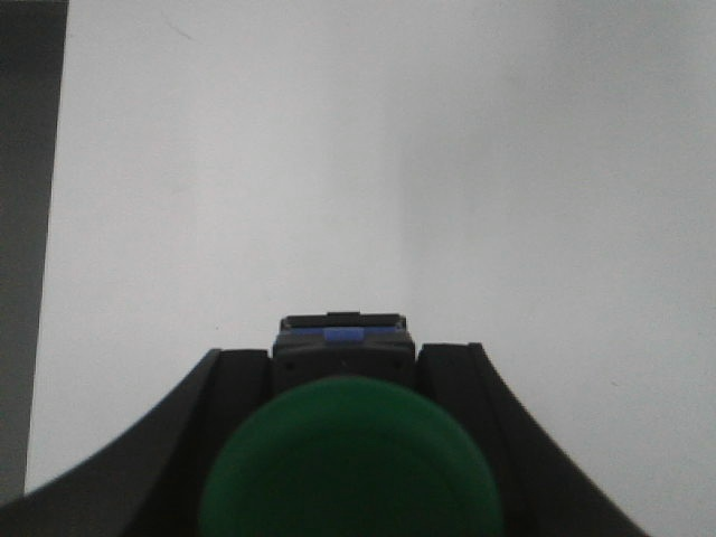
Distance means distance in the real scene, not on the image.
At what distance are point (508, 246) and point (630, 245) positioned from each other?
52 mm

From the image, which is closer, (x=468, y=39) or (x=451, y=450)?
(x=451, y=450)

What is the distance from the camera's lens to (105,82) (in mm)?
251

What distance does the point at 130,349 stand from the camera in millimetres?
238

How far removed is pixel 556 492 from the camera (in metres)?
0.071

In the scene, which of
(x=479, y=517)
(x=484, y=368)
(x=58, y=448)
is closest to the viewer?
(x=479, y=517)

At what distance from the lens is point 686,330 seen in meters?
0.235

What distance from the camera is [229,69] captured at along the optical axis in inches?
9.87

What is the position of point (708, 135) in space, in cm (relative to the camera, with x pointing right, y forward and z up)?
(16.0, 24.4, 4.8)

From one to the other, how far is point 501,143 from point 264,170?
10.6 cm

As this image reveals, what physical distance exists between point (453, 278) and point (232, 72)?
0.135 m

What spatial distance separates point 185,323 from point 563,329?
161 millimetres

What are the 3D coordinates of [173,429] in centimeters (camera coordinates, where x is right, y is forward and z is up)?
(-2.6, 8.4, -2.8)

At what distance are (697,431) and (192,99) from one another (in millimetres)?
258

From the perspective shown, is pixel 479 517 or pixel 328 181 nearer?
pixel 479 517

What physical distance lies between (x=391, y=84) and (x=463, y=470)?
0.676ft

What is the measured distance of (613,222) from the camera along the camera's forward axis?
9.46 inches

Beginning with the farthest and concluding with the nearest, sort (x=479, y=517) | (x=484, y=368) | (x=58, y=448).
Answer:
(x=58, y=448)
(x=484, y=368)
(x=479, y=517)

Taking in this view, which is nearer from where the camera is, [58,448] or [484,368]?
[484,368]

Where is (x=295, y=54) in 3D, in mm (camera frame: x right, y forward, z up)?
(-22, 251, 86)

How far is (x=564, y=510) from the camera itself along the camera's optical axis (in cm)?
6.6

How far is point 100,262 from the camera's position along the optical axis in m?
0.242

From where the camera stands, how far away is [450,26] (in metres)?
0.252
